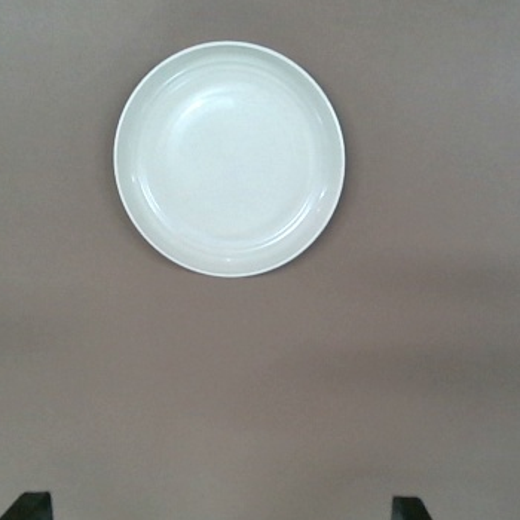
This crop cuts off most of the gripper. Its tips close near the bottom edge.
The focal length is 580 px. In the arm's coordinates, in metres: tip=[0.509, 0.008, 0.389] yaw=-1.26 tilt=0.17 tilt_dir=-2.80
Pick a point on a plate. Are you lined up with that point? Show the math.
Plate: pixel (229, 147)
Where the gripper would land: (246, 245)
Gap right in the picture: about -0.014 m
Gap up in the picture: about 0.087 m
Picture right, in the arm's axes = (cos(yaw), sin(yaw)) = (cos(-1.26), sin(-1.26)) = (0.306, -0.952)
Picture up, in the arm's axes = (-sin(yaw), cos(yaw)) = (0.952, 0.306)
Move = gap right * picture right + gap up * picture up = -0.014 * (0.306, -0.952) + 0.087 * (0.952, 0.306) = (0.079, 0.040) m
Goal = tip + move = (0.509, 0.008) + (0.079, 0.040) = (0.588, 0.048) m
Length of the move = sqrt(0.079^2 + 0.040^2) = 0.089 m
Lined up (within 0.02 m)? 0.089 >= 0.02, so no
